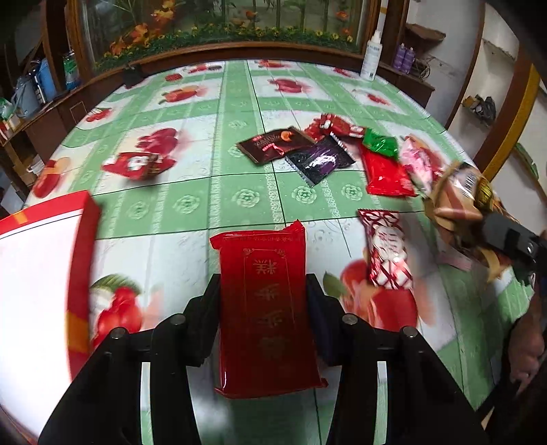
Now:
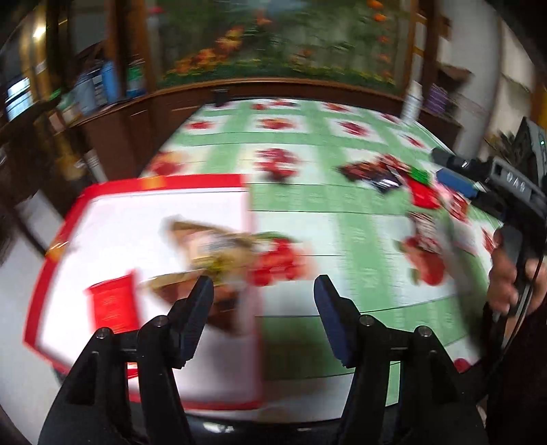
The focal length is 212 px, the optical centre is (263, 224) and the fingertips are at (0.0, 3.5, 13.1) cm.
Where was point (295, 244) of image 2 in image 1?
[137, 297]
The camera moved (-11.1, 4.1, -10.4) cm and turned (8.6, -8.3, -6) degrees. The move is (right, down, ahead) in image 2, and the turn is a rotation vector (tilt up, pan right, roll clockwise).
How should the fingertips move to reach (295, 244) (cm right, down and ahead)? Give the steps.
Match in image 1: (137, 297)
Lens distortion: too large to triangulate
Estimated depth ~ 23.3 cm
Right of the camera = (x - centre x) * depth / focal length = (295 - 263) * 23.3 / 212 = 3.5 cm
Down from the camera = (y - centre y) * depth / focal length = (244 - 224) * 23.3 / 212 = 2.2 cm
Offset = (right, down, depth) - fingertips = (3.5, 2.2, 23.3) - (0.0, 3.5, 13.1) = (3.5, -1.3, 10.2) cm
Between the fingers? no
